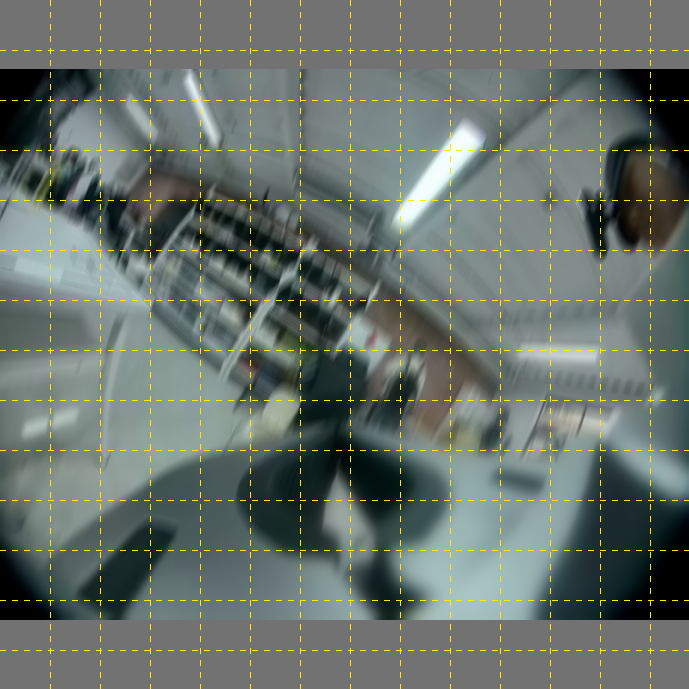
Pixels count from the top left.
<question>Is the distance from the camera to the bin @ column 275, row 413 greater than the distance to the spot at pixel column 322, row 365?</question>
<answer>No</answer>
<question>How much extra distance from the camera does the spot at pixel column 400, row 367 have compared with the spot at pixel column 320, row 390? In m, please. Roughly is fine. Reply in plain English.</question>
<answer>The depth of the spot at pixel column 400, row 367 exceeds that of the spot at pixel column 320, row 390 by 0.5 meters.</answer>
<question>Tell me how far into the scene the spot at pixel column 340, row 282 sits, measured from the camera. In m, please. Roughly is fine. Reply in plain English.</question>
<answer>Along the camera's viewing axis, the spot at pixel column 340, row 282 is 2.3 meters out.</answer>
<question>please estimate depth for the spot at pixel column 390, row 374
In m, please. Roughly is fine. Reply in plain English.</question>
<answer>The spot at pixel column 390, row 374 has a depth from the camera of 2.1 meters.</answer>
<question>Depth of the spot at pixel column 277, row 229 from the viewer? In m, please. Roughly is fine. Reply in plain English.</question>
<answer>The range from the camera to the spot at pixel column 277, row 229 is 2.1 meters.</answer>
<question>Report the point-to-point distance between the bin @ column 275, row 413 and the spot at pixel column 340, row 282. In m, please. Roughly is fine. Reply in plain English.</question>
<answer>In the real scene, the bin @ column 275, row 413 and the spot at pixel column 340, row 282 are separated by 1.9 meters, point to point.</answer>
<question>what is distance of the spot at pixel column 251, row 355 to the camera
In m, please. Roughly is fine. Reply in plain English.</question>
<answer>The z-distance from the camera to the spot at pixel column 251, row 355 is 2.4 meters.</answer>
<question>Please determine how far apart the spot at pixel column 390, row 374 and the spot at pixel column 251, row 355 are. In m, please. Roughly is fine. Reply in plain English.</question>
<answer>The actual distance between the spot at pixel column 390, row 374 and the spot at pixel column 251, row 355 is close to 2.0 meters.</answer>
